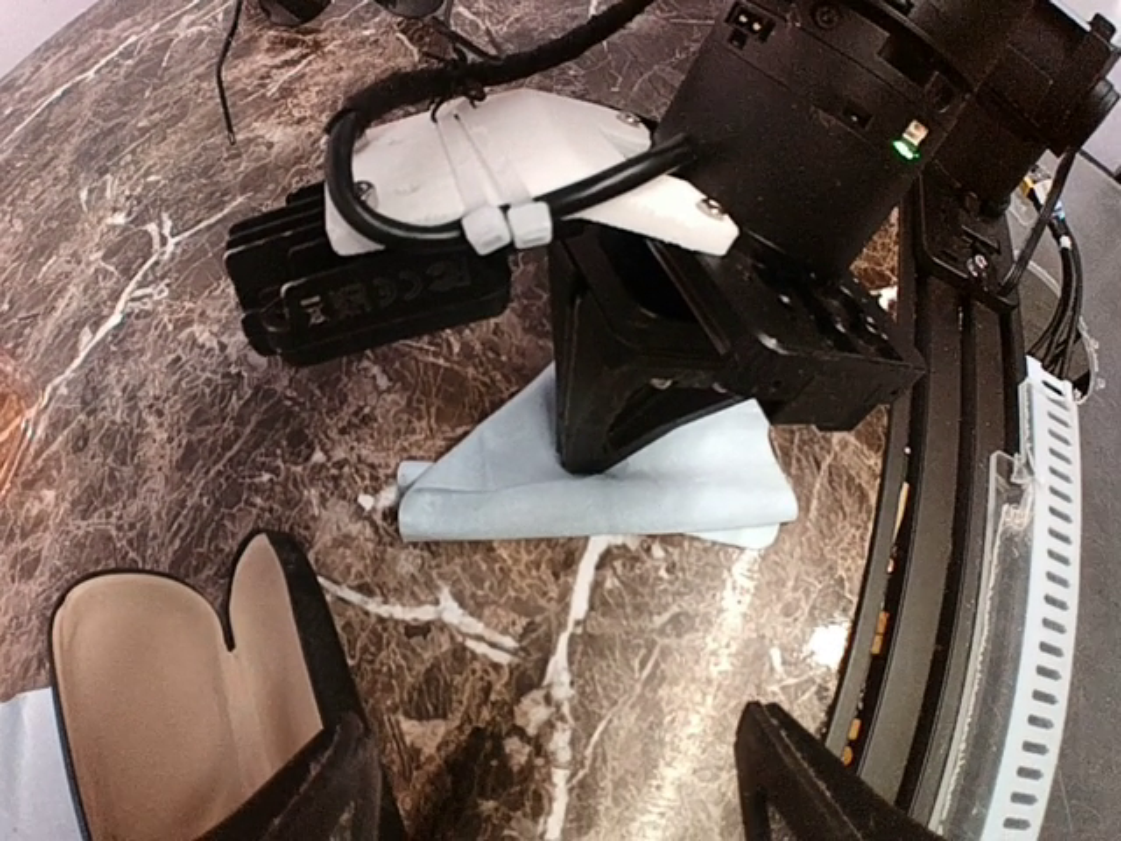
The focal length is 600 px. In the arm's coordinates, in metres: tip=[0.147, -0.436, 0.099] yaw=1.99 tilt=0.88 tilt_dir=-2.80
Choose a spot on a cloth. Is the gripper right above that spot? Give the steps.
Cloth: pixel (710, 480)
Going straight down, the gripper lands at: (531, 723)
Error right in the image ≈ 0.063 m
Error up in the image ≈ 0.080 m
Image right, in the arm's axes = (cos(yaw), sin(yaw)) = (cos(1.99), sin(1.99)) = (-0.407, 0.913)
Image up, in the arm's axes = (-sin(yaw), cos(yaw)) = (-0.913, -0.407)
Move = error right × image right + error up × image up = 0.063 × (-0.407, 0.913) + 0.080 × (-0.913, -0.407) = (-0.099, 0.025) m
New position = tip + move = (0.147, -0.436) + (-0.099, 0.025) = (0.048, -0.411) m
Distance to move = √((-0.099)² + 0.025²) = 0.102 m
Lined up (within 0.02 m)? 0.102 ≥ 0.02, so no
